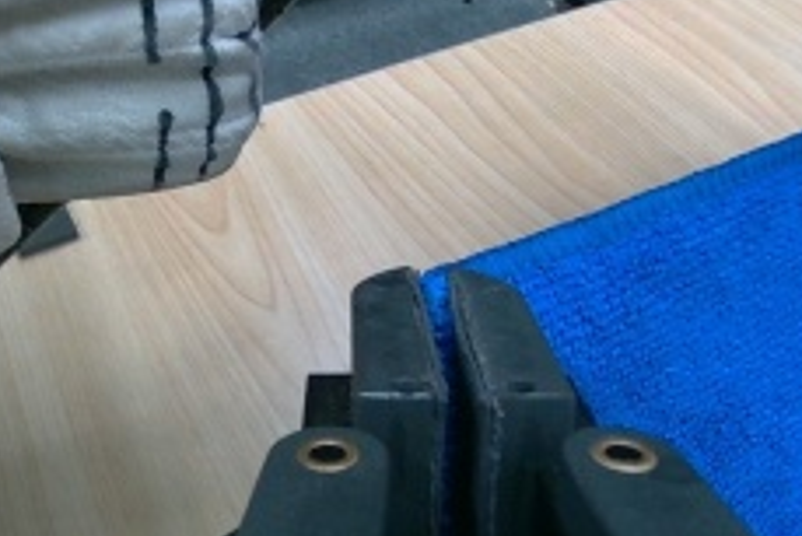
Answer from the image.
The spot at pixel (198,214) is 0.0 centimeters above the table.
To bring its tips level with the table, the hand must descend 10.0 centimeters.
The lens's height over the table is 19.0 centimeters.
